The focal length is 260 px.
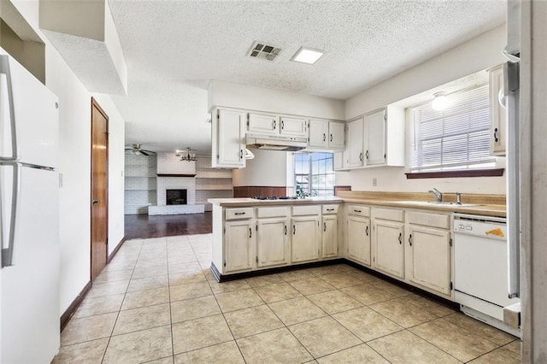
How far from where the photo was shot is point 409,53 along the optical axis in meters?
2.76

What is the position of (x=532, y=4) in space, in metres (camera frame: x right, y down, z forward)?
(0.58, -0.40, 0.58)

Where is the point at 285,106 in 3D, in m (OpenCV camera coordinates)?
(0.17, -1.12, 3.83)

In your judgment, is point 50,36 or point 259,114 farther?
point 259,114

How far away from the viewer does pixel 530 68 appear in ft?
1.90

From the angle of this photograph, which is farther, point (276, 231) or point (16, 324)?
point (276, 231)

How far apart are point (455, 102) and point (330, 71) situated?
1483 millimetres

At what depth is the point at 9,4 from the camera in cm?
149

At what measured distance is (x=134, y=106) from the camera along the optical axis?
4578 millimetres

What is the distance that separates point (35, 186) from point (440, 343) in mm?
2735

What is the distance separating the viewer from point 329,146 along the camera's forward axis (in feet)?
13.4

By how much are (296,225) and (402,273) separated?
1.32 m

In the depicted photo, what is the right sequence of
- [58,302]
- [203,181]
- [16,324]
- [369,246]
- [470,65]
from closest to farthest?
[16,324] → [58,302] → [470,65] → [369,246] → [203,181]

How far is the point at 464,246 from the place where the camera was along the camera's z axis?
2.23m

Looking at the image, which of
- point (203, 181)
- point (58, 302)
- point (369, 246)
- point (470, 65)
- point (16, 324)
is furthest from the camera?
point (203, 181)

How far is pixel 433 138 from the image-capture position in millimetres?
3215

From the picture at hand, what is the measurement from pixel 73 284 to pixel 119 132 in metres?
3.35

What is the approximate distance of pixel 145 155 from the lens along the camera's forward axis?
33.9ft

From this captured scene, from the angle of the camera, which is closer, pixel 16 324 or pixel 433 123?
pixel 16 324

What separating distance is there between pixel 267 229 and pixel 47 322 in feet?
7.06

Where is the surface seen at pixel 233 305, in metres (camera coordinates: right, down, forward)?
(-0.38, 1.17, 2.44)

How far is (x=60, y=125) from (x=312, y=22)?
7.53 feet

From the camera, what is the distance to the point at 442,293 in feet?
7.89
